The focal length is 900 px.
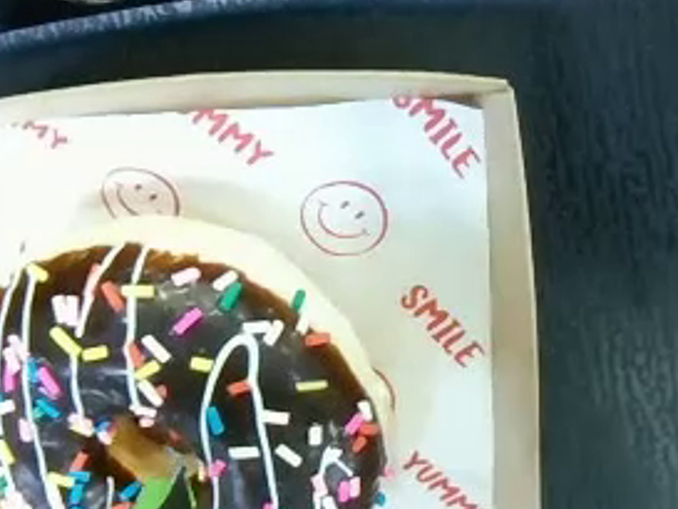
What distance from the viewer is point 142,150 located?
0.178 m

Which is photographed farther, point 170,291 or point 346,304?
point 346,304

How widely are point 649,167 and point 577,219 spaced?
0.018 meters

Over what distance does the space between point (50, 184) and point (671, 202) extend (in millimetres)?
129

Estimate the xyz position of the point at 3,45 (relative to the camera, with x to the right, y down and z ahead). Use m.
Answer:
(-0.075, -0.046, 0.187)

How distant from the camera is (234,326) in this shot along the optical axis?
0.161 metres

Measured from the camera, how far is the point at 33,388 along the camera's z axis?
0.169 metres

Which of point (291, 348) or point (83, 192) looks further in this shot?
point (83, 192)

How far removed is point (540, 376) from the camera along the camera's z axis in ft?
0.622

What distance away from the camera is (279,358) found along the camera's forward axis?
16.1 centimetres

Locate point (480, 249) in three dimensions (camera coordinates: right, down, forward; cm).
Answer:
(2.8, -0.1, 17.9)

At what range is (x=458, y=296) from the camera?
184 mm

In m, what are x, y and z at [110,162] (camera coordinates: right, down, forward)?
(-0.047, -0.019, 0.180)

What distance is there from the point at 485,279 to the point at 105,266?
0.248ft

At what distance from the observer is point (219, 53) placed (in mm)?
179

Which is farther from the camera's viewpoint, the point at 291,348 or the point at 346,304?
the point at 346,304

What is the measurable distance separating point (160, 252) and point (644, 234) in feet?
0.319

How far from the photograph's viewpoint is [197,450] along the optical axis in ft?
0.546

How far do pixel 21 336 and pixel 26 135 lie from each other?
43 millimetres

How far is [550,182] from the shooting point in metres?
0.177

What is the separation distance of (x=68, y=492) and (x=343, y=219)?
81 mm
